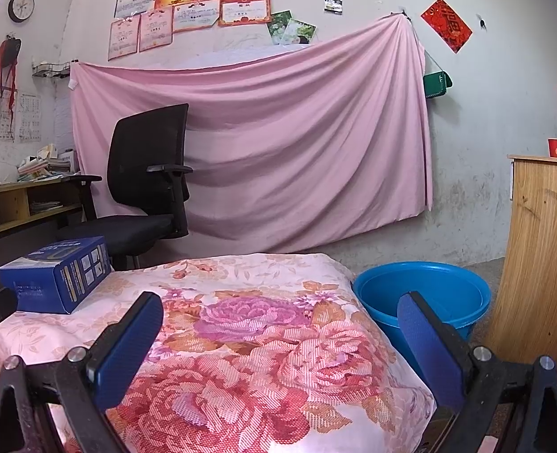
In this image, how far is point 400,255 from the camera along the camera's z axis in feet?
4.76

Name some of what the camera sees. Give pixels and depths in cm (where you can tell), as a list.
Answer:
- basin [420,291]
- box [55,273]: 28.1 cm
- cloth [260,357]: 23.1 cm

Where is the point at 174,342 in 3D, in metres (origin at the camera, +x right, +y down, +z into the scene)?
(-0.107, 0.121, 0.251)

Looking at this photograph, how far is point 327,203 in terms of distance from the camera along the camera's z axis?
4.195 feet

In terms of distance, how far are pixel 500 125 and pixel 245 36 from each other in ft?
5.61

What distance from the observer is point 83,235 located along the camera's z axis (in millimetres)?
809

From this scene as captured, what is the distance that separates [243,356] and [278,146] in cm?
111.1

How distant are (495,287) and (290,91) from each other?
61.28 inches

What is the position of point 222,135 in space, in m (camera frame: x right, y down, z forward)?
(-0.265, -0.433, 1.232)

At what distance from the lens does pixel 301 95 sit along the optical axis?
1202 mm

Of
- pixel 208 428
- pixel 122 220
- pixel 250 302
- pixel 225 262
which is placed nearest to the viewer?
pixel 208 428

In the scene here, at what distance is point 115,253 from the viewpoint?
0.74 meters

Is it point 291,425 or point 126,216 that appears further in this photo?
point 126,216

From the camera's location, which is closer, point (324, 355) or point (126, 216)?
point (324, 355)

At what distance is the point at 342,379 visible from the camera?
196 mm

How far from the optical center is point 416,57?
1.14 m

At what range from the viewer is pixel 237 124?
1228 mm

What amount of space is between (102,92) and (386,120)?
4.866ft
